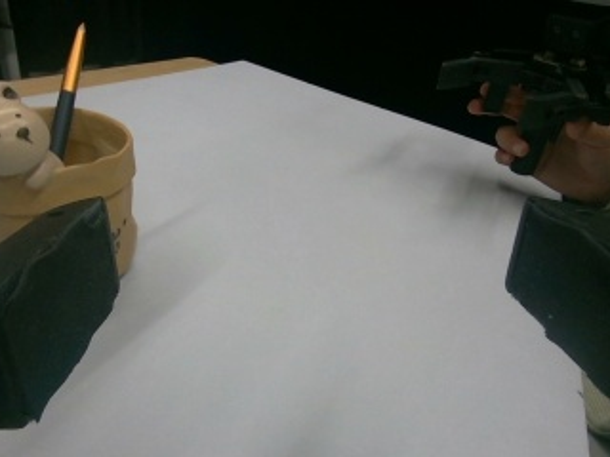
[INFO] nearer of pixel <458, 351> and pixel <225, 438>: Pixel <225, 438>.
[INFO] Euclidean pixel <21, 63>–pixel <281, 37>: 168.1 centimeters.
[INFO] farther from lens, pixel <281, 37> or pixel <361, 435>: Pixel <281, 37>.
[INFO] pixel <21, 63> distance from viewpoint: 200.5 centimeters.
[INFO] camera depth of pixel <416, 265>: 30.5 centimeters.
